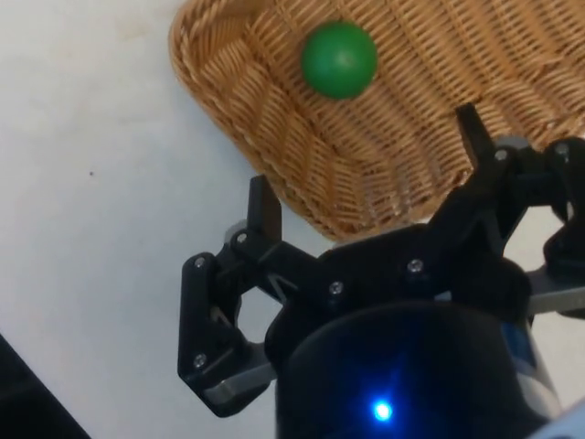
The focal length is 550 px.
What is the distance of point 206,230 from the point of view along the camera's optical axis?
448mm

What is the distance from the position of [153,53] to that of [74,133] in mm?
89

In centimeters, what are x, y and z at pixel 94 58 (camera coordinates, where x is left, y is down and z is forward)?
(13.3, -11.3, 37.3)

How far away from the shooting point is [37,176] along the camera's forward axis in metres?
0.428

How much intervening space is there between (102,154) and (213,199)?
0.087 m

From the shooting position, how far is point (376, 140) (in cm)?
37.8

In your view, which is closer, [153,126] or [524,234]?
[153,126]

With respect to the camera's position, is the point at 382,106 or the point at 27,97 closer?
the point at 382,106

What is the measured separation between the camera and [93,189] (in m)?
0.432

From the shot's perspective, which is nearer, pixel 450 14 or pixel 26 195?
pixel 450 14

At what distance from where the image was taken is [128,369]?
0.549 m

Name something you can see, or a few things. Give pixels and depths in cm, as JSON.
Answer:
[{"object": "basket", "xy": [228, 56], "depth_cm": 33.3}]

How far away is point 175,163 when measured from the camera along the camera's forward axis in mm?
415

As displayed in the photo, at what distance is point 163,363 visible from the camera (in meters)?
0.541

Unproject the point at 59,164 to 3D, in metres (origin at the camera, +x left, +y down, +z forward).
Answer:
(0.176, -0.049, 0.420)

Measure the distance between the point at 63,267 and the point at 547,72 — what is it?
398mm

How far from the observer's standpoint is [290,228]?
1.455ft

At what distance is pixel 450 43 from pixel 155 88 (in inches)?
7.66
